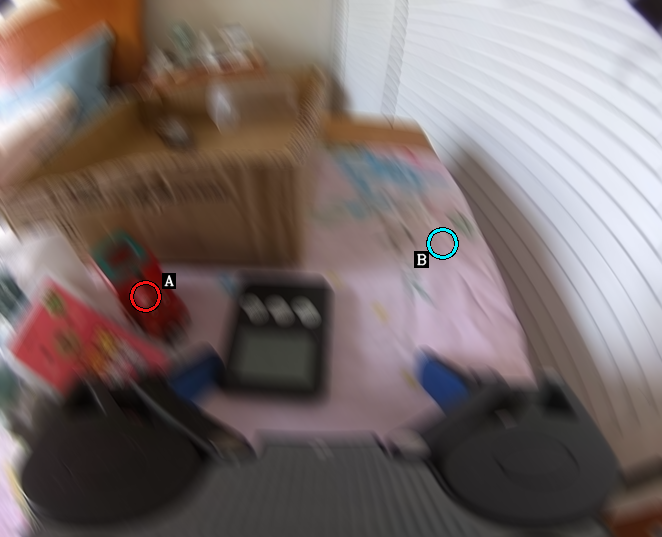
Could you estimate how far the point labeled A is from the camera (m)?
0.126

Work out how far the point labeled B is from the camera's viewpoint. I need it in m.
0.204

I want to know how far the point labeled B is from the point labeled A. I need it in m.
0.187

